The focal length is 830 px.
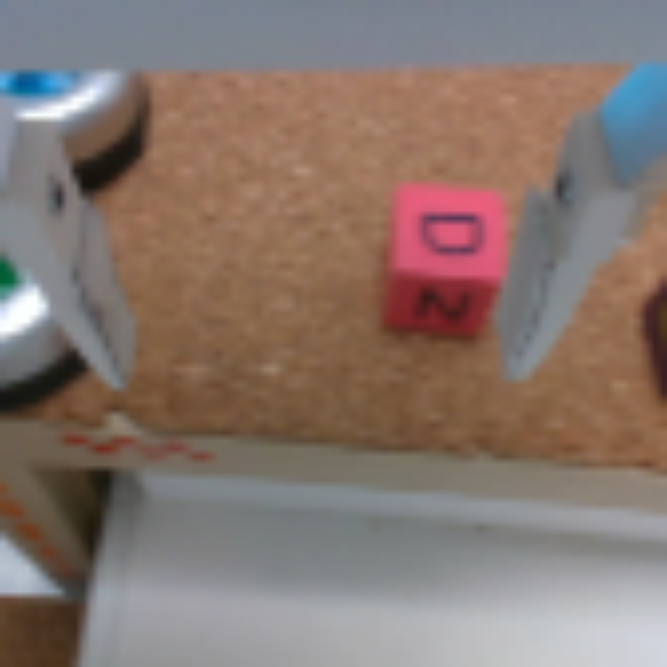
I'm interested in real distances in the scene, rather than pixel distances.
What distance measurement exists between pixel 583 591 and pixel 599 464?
4.42 inches

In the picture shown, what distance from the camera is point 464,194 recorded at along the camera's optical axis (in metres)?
0.26

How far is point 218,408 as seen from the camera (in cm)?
26.1

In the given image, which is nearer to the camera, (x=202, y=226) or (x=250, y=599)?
(x=202, y=226)

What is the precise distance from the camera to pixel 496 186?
0.31 m

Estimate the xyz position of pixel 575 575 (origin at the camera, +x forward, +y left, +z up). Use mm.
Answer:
(355, -99, -102)

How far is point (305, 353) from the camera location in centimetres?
27.2

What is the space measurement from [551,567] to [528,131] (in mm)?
181

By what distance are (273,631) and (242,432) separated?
11.7 centimetres

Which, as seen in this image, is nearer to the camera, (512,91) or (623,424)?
(623,424)

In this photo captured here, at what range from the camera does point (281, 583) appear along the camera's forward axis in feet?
1.13

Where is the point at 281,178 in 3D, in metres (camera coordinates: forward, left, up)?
(0.304, 0.022, 0.057)

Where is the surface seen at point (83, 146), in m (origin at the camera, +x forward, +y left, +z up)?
(0.272, 0.084, 0.061)

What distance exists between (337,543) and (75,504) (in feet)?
0.38

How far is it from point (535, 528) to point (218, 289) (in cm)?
17.3

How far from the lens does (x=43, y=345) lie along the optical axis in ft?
0.78

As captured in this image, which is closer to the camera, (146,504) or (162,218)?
(162,218)

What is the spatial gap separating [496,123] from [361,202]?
6.6 cm

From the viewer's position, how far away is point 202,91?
1.049 ft

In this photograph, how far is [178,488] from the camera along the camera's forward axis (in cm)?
34.7

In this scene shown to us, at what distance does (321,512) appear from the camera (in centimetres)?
35.4
